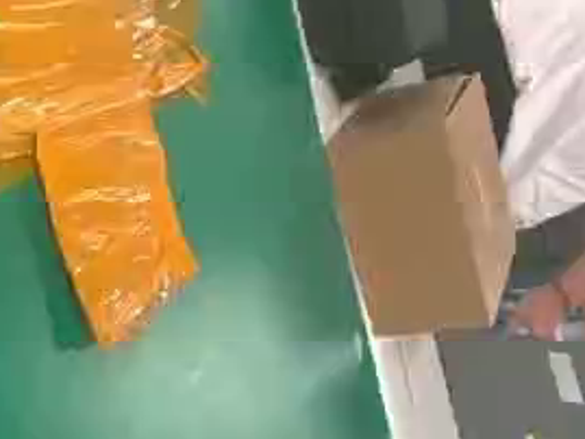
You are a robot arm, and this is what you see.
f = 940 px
Which is the more distant of the cardboard box seen at (422,201) and point (579,414)? Point (579,414)
From this vantage point, how far off is point (344,33)? Around 90.5 cm
what depth is point (490,416) at Around 111.4 cm
